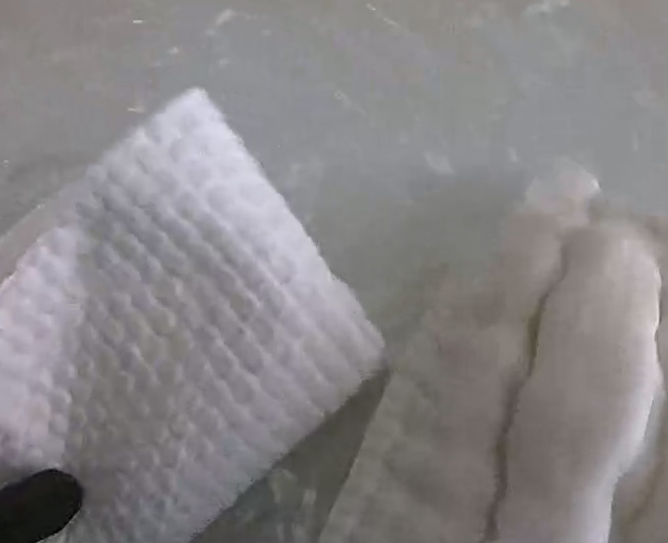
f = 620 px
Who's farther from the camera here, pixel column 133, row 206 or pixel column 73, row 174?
Pixel column 73, row 174
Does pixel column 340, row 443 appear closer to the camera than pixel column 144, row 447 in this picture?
No
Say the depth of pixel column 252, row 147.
16.3 cm
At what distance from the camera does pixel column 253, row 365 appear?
10.3 cm
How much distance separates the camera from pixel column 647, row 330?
9.3 cm
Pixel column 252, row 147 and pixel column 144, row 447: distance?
8.7 cm
